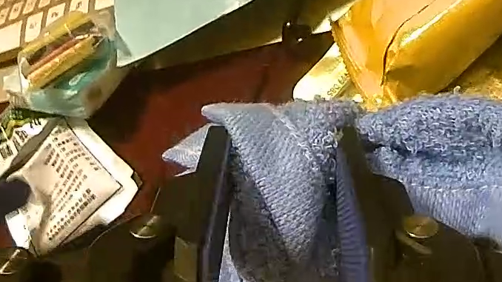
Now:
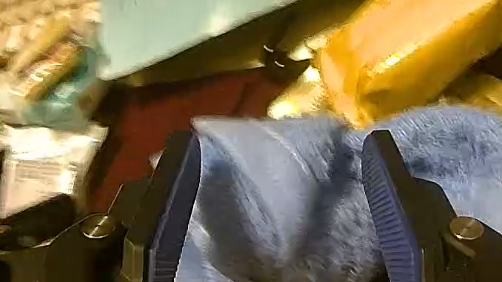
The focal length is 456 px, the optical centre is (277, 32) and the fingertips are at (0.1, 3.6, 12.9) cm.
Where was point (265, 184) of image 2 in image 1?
[274, 177]
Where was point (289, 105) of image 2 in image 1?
[312, 84]
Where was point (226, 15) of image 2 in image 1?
out of view
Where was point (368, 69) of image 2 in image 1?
[391, 43]
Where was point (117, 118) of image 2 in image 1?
[138, 103]
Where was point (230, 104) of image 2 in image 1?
[252, 84]
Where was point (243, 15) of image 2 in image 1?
out of view
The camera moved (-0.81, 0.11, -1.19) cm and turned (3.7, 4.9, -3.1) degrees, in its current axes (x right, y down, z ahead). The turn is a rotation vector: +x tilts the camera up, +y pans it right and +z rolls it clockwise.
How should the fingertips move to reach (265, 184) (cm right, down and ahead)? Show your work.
Match in image 1: (274, 177)
Lens distortion: small
Without the rotation = (274, 177) rotated by (-3.7, -4.9, 3.1) degrees = (225, 210)
Shift in x = 225 - 265 = -40 px
Pixels from centre = 225 - 277 = -52 px
Depth = (focal length × move right - pixels from centre × move ahead) / shift = (456 × (-0.81) - (-52) × (-1.19)) / (-40) = (-369.36 - 61.88) / (-40) = -431.24 / (-40) = 10.8 cm
Right of the camera ≈ -0.3 cm
Down from the camera ≈ 3.8 cm
From the fingertips = (right, down, depth) - fingertips = (-0.3, 3.8, 10.8) - (0.1, 3.6, 12.9) = (-0.4, 0.2, -2.1) cm
Between the fingers? yes
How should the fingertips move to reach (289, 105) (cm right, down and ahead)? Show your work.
Match in image 1: (312, 84)
Lens distortion: small
Without the rotation = (312, 84) rotated by (-3.7, -4.9, 3.1) degrees = (269, 115)
Shift in x = 269 - 289 = -20 px
Pixels from centre = 269 - 277 = -8 px
Depth = (focal length × move right - pixels from centre × move ahead) / shift = (456 × (-0.81) - (-8) × (-1.19)) / (-20) = (-369.36 - 9.52) / (-20) = -378.88 / (-20) = 18.9 cm
Right of the camera = (x - centre x) × depth / focal length = (289 - 277) × 18.9 / 456 = 0.5 cm
Down from the camera = (y - centre y) × depth / focal length = (105 - 32) × 18.9 / 456 = 3.0 cm
From the fingertips = (right, down, depth) - fingertips = (0.5, 3.0, 18.9) - (0.1, 3.6, 12.9) = (0.4, -0.6, 6.0) cm
Between the fingers? no
